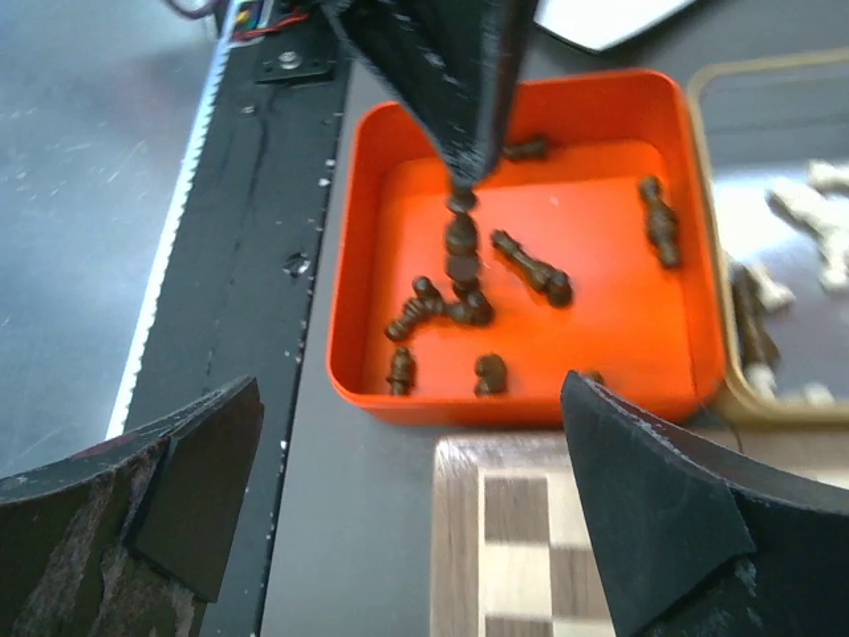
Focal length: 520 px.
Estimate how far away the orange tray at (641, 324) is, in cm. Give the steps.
True span ≈ 18.6 cm
Opposite edges: (339, 261), (710, 241)
Apparent span = sqrt((710 - 339)^2 + (261 - 241)^2) = 372 px
Depth = focal length * true span / apparent span = 520 * 18.6 / 372 = 26.0 cm
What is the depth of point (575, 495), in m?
0.244
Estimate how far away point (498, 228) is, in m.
0.329
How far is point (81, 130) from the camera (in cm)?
44.8
